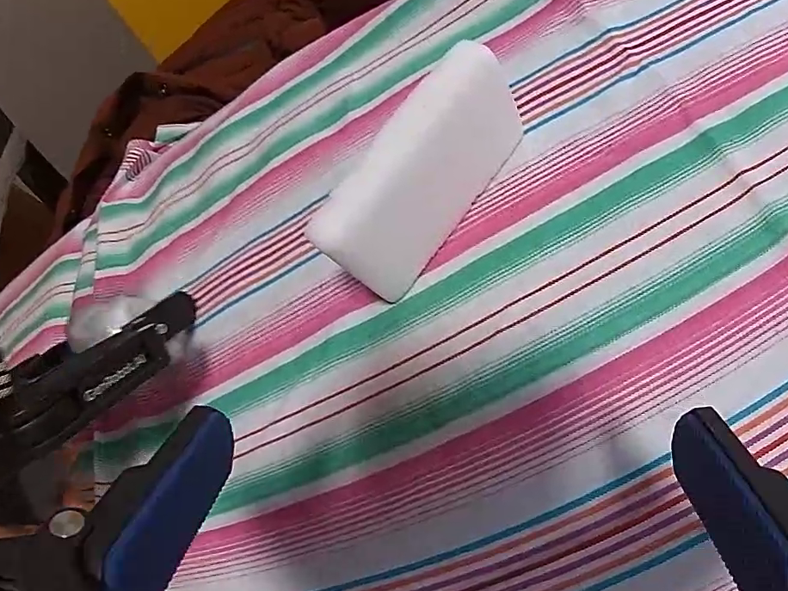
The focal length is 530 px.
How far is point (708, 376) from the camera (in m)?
0.16
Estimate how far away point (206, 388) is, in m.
0.24
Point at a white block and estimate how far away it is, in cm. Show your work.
Pixel: (418, 176)
Endpoints: (346, 271), (502, 67)
Apparent size = √((502 - 346)² + (271 - 67)²) = 257 px
Real size ≈ 9.8 cm
Distance = focal length · real size / apparent size = 530 · 9.8 / 257 = 20.2 cm
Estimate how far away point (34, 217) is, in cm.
122.1
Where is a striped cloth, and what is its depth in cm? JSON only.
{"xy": [754, 167], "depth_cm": 18.3}
